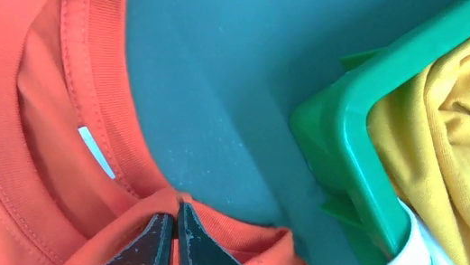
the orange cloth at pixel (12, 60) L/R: left
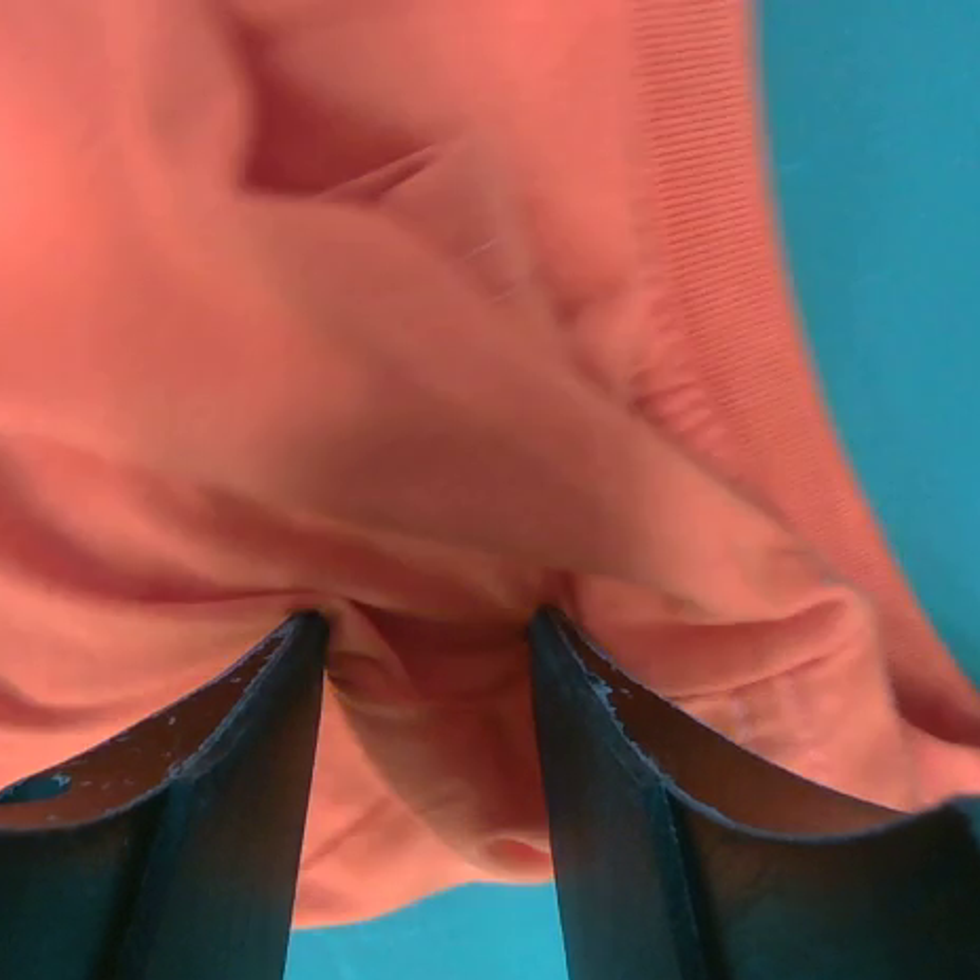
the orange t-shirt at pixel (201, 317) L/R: left
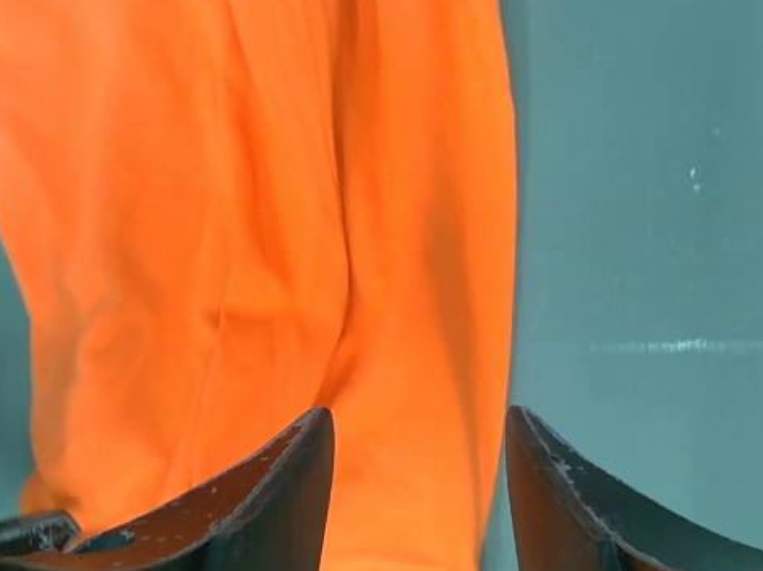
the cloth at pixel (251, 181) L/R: left
